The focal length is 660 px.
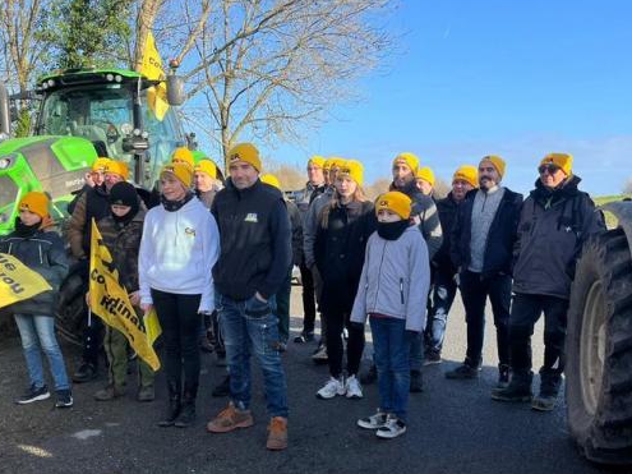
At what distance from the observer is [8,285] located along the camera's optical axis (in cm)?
470

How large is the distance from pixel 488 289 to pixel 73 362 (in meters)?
3.87

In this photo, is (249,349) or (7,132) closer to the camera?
(249,349)

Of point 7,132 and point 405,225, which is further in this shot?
point 7,132

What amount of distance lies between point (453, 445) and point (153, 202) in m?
4.11

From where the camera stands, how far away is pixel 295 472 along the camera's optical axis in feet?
12.7

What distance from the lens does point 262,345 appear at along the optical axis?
14.5 ft

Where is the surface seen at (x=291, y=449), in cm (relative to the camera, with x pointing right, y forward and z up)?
(-16, 422, -137)

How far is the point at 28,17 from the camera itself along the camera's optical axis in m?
20.1

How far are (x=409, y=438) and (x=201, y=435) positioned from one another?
4.62 feet

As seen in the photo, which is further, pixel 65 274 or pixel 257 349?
pixel 65 274

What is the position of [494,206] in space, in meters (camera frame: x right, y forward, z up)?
(1.52, 5.70, 0.26)

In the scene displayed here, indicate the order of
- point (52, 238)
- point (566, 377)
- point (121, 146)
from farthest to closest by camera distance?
1. point (121, 146)
2. point (52, 238)
3. point (566, 377)

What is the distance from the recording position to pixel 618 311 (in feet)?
10.8

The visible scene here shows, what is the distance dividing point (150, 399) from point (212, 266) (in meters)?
1.34

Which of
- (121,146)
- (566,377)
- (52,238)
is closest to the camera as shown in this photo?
(566,377)

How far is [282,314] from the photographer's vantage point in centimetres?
666

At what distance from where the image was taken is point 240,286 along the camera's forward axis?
4372 millimetres

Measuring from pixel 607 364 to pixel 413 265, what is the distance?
164cm

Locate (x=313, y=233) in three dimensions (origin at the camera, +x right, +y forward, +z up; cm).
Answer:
(-3, 595, 3)

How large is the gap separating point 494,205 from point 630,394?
2.67 metres

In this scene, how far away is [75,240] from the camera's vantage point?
5.51 metres

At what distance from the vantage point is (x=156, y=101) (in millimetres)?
8048
